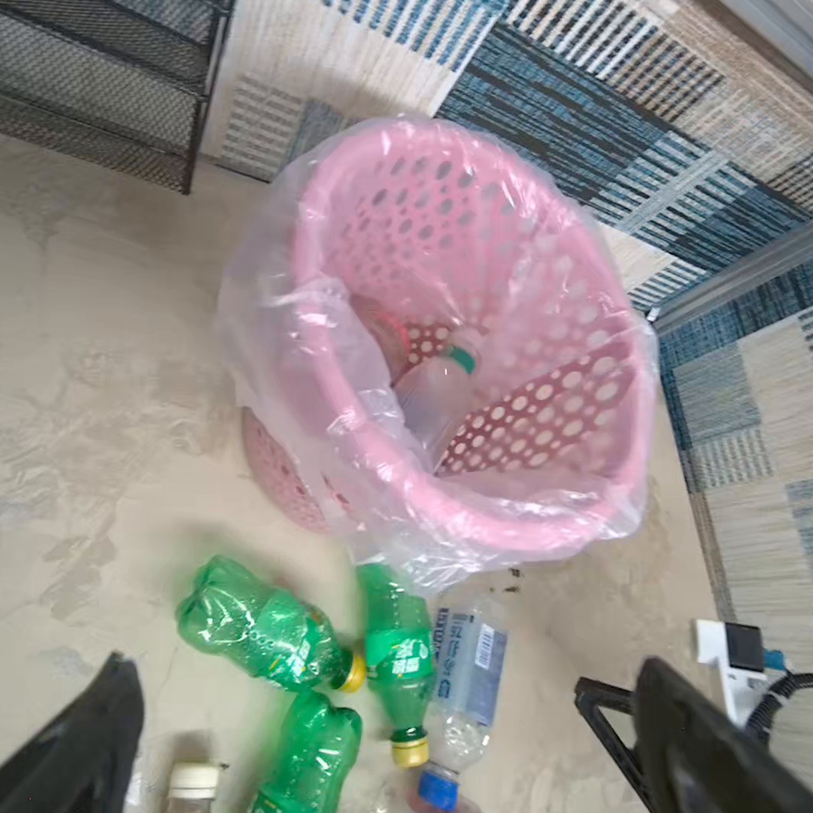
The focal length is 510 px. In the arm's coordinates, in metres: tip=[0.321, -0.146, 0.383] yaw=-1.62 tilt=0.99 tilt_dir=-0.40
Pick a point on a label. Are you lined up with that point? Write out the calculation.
Label: at (398, 650)
Where the gripper would land if it went straight down: (152, 658)
Offset right in the image ≈ 0.179 m
Offset up in the image ≈ 0.004 m
Image right, in the arm's axes = (cos(yaw), sin(yaw)) = (cos(-1.62), sin(-1.62)) = (-0.049, -0.999)
Image up, in the arm's axes = (-sin(yaw), cos(yaw)) = (0.999, -0.049)
Move = offset right · image right + offset up · image up = 0.179 · (-0.049, -0.999) + 0.004 · (0.999, -0.049) = (-0.005, -0.179) m
New position = tip + move = (0.321, -0.146) + (-0.005, -0.179) = (0.316, -0.325) m
Distance to move = √((-0.005)² + (-0.179)²) = 0.179 m
Lined up (within 0.02 m)? 0.179 ≥ 0.02, so no
